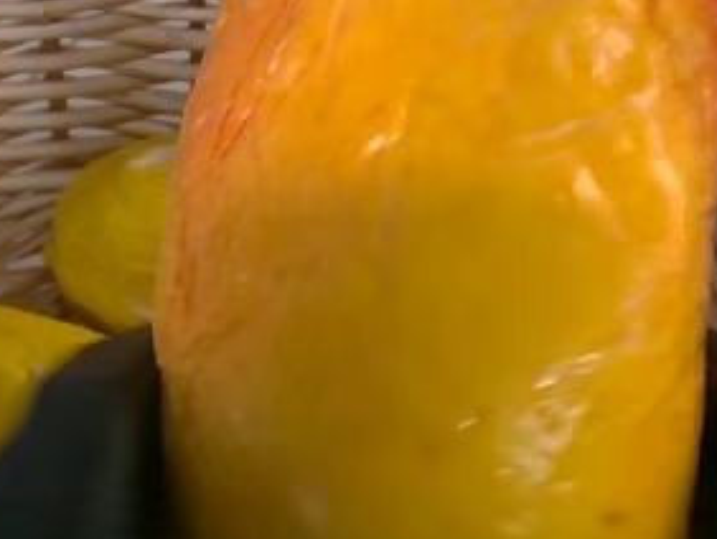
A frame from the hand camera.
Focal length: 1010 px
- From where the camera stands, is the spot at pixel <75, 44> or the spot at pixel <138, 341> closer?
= spot at pixel <138, 341>
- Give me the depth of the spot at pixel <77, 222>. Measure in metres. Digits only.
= 0.211
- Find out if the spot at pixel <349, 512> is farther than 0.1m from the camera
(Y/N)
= N.
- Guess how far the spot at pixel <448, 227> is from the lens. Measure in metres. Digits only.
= 0.067
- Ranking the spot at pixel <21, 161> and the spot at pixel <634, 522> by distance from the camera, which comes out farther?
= spot at pixel <21, 161>
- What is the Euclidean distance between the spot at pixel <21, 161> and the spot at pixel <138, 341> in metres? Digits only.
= 0.155
